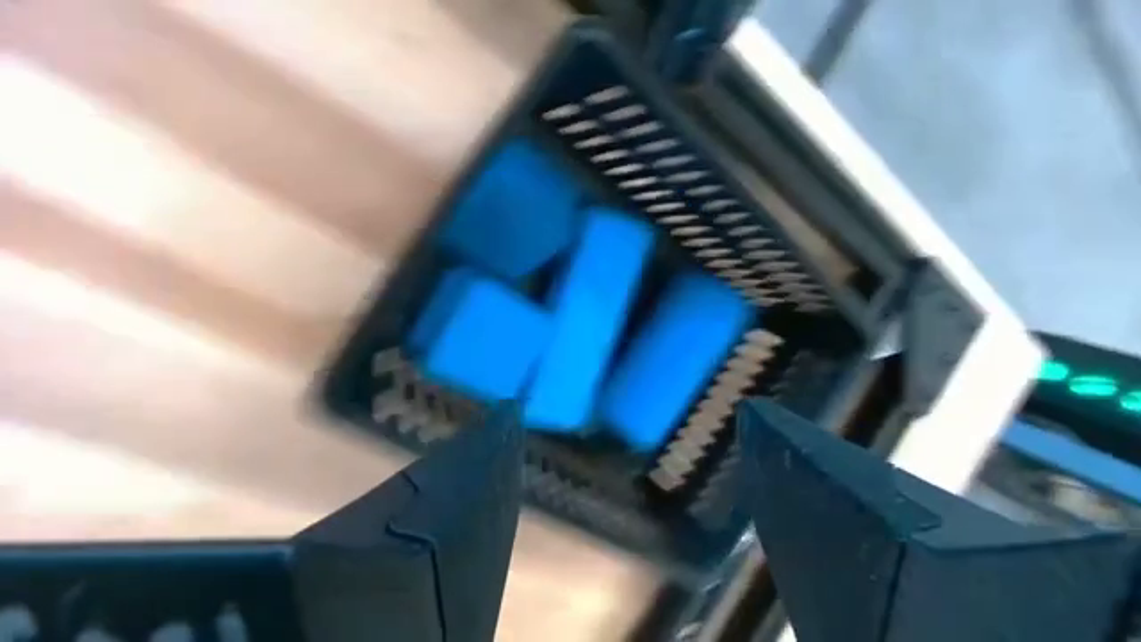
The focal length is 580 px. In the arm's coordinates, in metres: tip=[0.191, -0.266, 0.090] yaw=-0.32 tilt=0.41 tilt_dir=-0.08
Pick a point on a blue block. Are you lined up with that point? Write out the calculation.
Blue block: pixel (592, 296)
Going straight down, the gripper lands at: (525, 327)
Offset right in the picture ≈ 0.026 m
Offset up in the picture ≈ 0.005 m
Picture right, in the arm's axes = (cos(yaw), sin(yaw)) = (cos(-0.32), sin(-0.32)) = (0.949, -0.315)
Picture up, in the arm's axes = (-sin(yaw), cos(yaw)) = (0.315, 0.949)
Move = offset right * picture right + offset up * picture up = 0.026 * (0.949, -0.315) + 0.005 * (0.315, 0.949) = (0.026, -0.003) m
Target = tip + move = (0.191, -0.266) + (0.026, -0.003) = (0.217, -0.269) m
Distance to move = sqrt(0.026^2 + (-0.003)^2) = 0.026 m
Lined up (within 0.02 m)? 0.026 >= 0.02, so no
